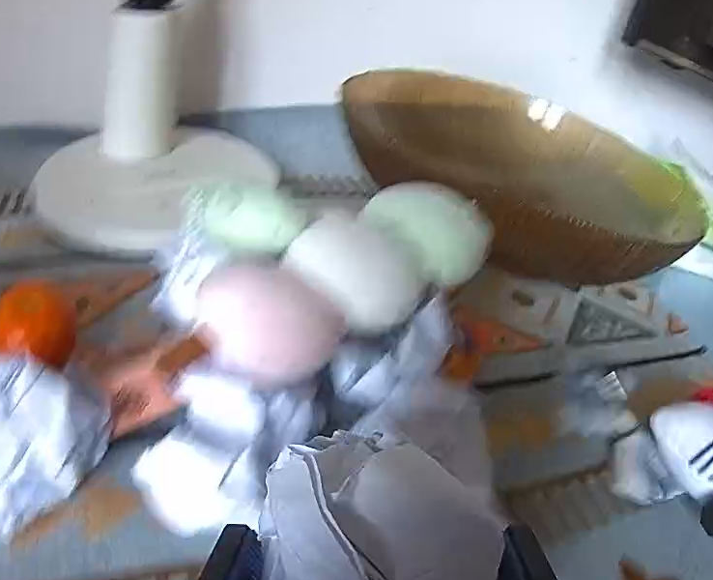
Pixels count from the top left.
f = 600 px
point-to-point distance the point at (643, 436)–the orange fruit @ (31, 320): 27.3 centimetres
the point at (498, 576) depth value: 10.0 centimetres
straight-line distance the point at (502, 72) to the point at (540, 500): 41.5 centimetres
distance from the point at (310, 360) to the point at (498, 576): 9.1 centimetres
